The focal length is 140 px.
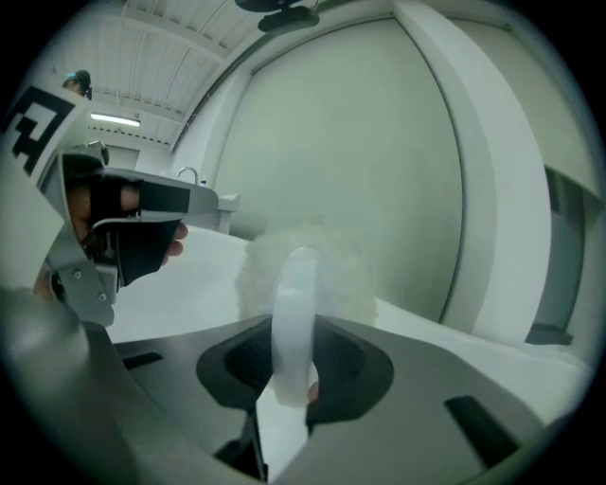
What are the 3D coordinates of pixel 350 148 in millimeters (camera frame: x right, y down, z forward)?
(183, -376, 485)

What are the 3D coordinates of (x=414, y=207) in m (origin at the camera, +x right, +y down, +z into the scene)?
(0.358, -0.118, 0.392)

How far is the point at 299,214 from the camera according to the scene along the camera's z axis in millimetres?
599

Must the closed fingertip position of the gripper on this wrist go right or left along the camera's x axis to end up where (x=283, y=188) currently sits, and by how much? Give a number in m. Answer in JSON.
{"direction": "left", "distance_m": 0.089}

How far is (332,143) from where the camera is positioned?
20.43 inches

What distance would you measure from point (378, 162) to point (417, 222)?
24.8cm

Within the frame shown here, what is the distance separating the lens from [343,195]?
19.99 inches

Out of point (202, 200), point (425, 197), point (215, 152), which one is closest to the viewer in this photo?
point (202, 200)

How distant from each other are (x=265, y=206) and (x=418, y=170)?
2.170 ft

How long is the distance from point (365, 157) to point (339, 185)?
0.469 feet

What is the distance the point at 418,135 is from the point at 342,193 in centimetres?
36.2

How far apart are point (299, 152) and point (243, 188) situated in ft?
1.309

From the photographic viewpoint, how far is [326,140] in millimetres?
533

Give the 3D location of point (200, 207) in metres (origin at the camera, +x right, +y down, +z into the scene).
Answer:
(-0.103, -0.036, 0.122)

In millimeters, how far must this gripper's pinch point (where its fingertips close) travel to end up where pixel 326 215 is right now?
472

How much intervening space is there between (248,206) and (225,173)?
43.7cm

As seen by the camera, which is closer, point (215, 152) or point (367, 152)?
point (367, 152)

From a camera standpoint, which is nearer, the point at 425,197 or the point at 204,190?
the point at 204,190

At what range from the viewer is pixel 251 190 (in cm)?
74.9

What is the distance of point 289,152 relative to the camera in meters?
0.623

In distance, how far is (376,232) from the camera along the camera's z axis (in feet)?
1.492

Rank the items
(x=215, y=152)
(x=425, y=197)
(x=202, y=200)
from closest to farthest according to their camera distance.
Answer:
1. (x=202, y=200)
2. (x=425, y=197)
3. (x=215, y=152)

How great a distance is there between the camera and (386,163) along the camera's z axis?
425mm

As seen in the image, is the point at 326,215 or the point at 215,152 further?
the point at 215,152

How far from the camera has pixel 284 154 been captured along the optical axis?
2.092 ft

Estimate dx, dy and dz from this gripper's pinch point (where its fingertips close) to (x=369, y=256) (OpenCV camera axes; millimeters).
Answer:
(231, -12, 356)
